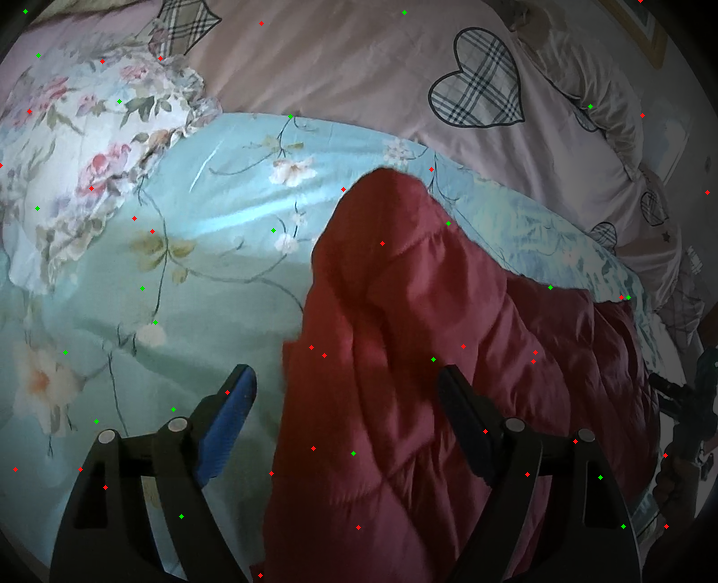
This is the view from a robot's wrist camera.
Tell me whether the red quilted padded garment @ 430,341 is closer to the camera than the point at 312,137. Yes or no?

yes

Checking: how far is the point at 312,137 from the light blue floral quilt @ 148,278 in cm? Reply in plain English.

The point at 312,137 and the light blue floral quilt @ 148,278 sit about 32.1cm from each other.

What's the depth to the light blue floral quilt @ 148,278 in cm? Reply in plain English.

The estimated depth of the light blue floral quilt @ 148,278 from the camera is 22.6cm.

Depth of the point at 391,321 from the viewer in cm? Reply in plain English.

The point at 391,321 appears at a camera distance of 12.9cm.

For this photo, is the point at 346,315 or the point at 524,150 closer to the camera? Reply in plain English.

Between the point at 524,150 and the point at 346,315, the nearer to the camera turns out to be the point at 346,315.

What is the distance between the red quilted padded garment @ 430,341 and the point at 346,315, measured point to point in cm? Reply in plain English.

The distance from the red quilted padded garment @ 430,341 to the point at 346,315 is 4.3cm.

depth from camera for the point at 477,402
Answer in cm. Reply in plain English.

From where the picture was taken, the point at 477,402 is about 8.1cm away.

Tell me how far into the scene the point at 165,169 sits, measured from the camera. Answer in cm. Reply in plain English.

The distance between the lens and the point at 165,169 is 30.7cm.

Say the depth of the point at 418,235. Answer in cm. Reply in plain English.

The camera sees the point at 418,235 at a depth of 13.8cm.

